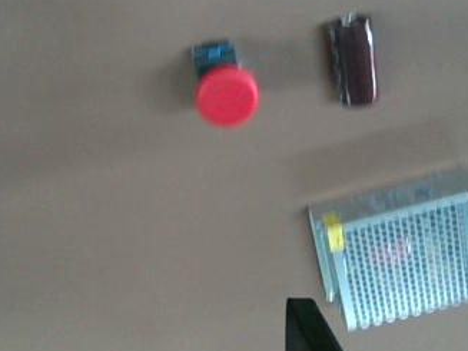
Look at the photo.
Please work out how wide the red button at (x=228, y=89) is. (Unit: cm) 3.7
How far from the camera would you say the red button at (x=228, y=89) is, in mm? 335
